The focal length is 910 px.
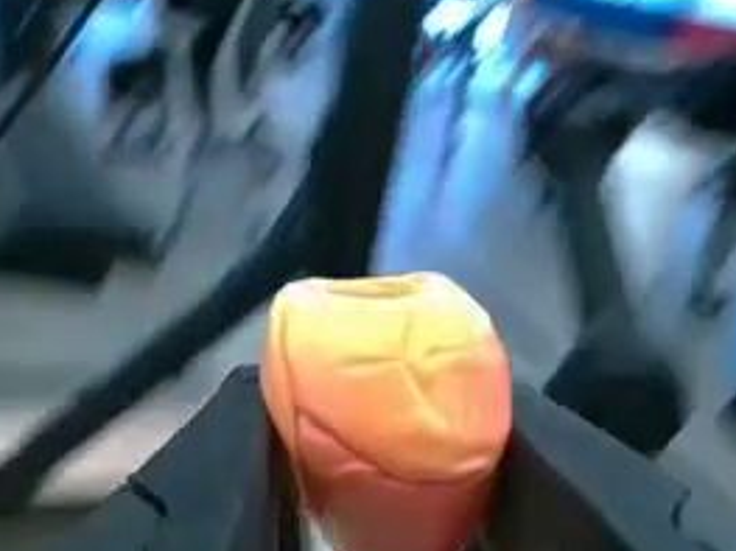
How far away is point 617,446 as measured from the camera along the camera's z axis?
87 mm

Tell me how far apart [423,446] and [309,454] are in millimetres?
11

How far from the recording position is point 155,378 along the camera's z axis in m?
0.494

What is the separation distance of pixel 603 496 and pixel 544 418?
1.8cm

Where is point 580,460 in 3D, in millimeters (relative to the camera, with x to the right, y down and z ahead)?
(19, 16, 83)

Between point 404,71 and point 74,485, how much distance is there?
0.340m

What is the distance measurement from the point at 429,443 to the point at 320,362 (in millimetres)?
13

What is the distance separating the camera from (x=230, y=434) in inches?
3.42

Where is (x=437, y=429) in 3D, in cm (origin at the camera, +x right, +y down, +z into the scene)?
(0.6, 1.5, 8.8)

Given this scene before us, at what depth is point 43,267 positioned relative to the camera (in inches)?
33.07

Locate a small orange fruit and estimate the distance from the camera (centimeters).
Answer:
(390, 420), 8.7 centimeters

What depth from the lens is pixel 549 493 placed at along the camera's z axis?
0.083 meters

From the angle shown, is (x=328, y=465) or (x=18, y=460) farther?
(x=18, y=460)

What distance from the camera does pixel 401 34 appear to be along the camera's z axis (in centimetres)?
45.6

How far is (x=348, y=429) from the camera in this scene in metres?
0.088

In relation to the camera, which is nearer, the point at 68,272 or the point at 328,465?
the point at 328,465

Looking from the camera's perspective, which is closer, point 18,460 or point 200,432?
point 200,432

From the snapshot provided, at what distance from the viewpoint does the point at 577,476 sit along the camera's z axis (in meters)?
0.079
